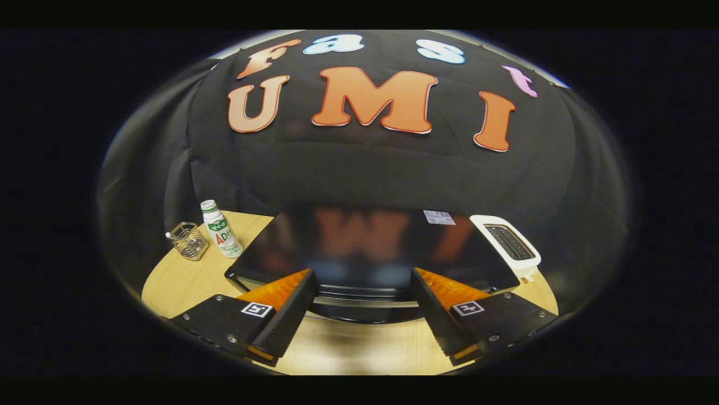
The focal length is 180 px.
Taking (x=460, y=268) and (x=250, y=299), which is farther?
(x=460, y=268)

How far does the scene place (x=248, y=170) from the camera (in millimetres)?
711

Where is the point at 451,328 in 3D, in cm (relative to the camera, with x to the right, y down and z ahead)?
(4.6, 7.2, 6.2)

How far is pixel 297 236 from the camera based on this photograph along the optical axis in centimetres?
24.2

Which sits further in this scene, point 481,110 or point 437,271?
point 481,110

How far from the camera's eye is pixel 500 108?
46.4cm

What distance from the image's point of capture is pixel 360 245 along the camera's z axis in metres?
0.23

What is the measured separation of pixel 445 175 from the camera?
63.1cm

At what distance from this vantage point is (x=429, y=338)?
0.735 feet

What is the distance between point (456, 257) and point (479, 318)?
0.17 meters

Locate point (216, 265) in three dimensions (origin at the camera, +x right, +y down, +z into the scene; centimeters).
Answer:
(-37.1, 17.9, 34.4)

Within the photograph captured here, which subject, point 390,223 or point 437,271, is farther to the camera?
point 390,223

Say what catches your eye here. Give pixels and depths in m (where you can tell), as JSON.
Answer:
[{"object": "silvery handle bar", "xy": [365, 304], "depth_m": 0.154}, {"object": "wooden table", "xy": [184, 276]}, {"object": "clear glass cup", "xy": [188, 240]}]

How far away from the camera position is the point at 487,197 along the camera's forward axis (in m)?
0.64

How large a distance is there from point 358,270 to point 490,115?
74.6 cm

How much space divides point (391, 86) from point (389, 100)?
6.7 cm

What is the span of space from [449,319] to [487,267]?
0.585 ft

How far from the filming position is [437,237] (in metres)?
0.26
